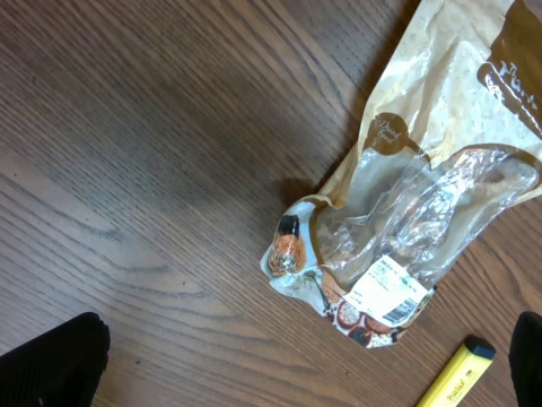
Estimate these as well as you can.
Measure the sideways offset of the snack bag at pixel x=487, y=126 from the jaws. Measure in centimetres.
Right by 9.9 centimetres

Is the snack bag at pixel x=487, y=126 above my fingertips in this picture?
Yes

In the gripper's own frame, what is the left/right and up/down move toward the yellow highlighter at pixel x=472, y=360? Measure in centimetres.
Right by 13.2 centimetres, down by 15.8 centimetres

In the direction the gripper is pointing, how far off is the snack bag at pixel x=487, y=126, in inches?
Approx. 4.8 inches

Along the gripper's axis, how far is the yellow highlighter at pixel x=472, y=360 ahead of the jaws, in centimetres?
Approx. 12.8 centimetres

